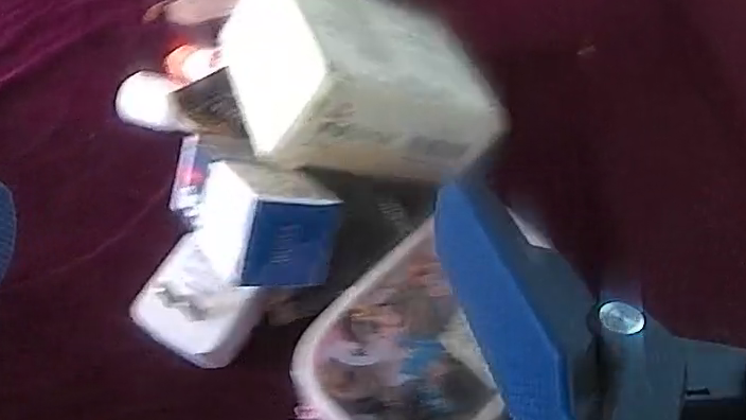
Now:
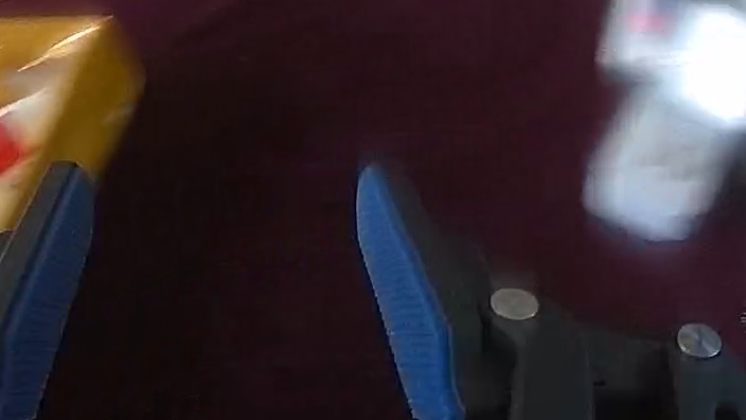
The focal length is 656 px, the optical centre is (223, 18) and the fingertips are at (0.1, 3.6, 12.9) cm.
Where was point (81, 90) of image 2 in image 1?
out of view
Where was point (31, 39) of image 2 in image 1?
out of view
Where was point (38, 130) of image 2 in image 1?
out of view
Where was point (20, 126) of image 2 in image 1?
out of view
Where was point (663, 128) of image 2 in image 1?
[187, 270]
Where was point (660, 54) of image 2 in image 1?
[194, 201]
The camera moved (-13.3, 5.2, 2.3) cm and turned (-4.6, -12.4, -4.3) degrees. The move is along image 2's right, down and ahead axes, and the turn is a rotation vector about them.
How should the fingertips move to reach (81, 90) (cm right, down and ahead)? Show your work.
Same point in image 1: out of view, so can't triangulate
Depth: about 30.9 cm
Right of the camera: about -6.9 cm
Down from the camera: about 3.5 cm
From the fingertips = (right, down, depth) - fingertips = (-6.9, 3.5, 30.9) - (0.1, 3.6, 12.9) = (-7.0, -0.1, 18.0) cm
Between the fingers? no
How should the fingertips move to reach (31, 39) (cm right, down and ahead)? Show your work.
Same point in image 1: out of view, so can't triangulate
Depth: about 37.2 cm
Right of the camera: about -11.2 cm
Down from the camera: about 1.3 cm
From the fingertips = (right, down, depth) - fingertips = (-11.2, 1.3, 37.2) - (0.1, 3.6, 12.9) = (-11.3, -2.3, 24.3) cm
Between the fingers? no
